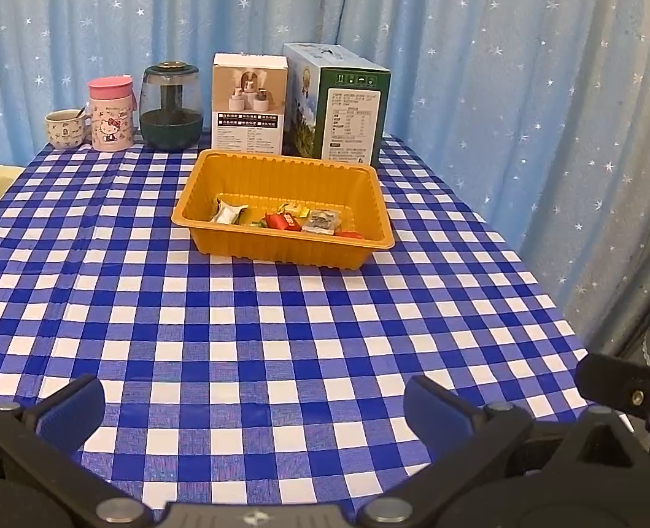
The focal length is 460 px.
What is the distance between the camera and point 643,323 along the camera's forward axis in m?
1.262

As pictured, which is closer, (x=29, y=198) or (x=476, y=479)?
(x=476, y=479)

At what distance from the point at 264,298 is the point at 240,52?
756 mm

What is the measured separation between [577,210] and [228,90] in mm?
985

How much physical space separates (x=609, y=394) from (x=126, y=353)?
42.4 centimetres

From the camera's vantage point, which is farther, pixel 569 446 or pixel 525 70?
pixel 525 70

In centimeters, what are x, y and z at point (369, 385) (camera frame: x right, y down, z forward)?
(4.7, 12.2, 45.2)

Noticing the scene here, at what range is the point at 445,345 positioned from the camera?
514 mm

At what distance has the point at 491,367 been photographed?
49.5 centimetres

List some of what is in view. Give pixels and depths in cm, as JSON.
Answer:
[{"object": "blue-checked tablecloth", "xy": [205, 340], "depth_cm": 46.8}]

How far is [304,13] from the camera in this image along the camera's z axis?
887 millimetres

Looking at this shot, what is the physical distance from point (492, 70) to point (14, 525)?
3.853ft

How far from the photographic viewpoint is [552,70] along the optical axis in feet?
3.293

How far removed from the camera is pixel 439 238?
0.703m

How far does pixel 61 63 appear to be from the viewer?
1.003m

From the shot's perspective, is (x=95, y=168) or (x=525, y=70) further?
(x=525, y=70)

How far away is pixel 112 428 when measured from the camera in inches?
14.08

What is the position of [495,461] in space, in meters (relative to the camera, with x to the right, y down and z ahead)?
(0.033, 0.036, 0.075)
